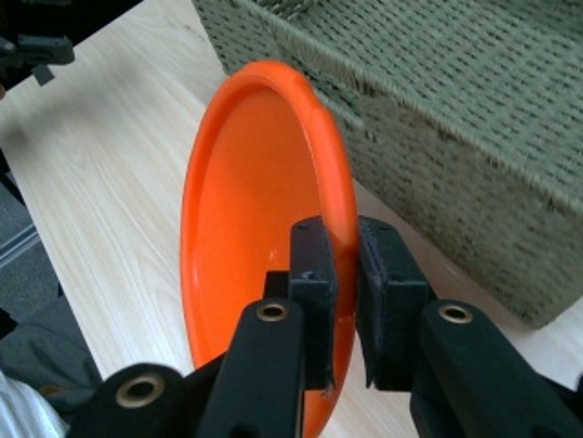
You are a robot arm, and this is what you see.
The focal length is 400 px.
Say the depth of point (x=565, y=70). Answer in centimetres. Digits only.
32.3
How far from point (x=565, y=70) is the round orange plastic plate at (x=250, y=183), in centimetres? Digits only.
29.5
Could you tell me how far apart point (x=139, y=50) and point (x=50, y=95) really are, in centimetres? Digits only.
12.8
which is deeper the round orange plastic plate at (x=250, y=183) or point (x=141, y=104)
point (x=141, y=104)
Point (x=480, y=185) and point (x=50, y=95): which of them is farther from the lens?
point (x=50, y=95)
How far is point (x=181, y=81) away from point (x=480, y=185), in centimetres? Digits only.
36.7
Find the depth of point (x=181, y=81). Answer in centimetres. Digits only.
45.2
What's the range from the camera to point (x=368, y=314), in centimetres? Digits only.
8.0
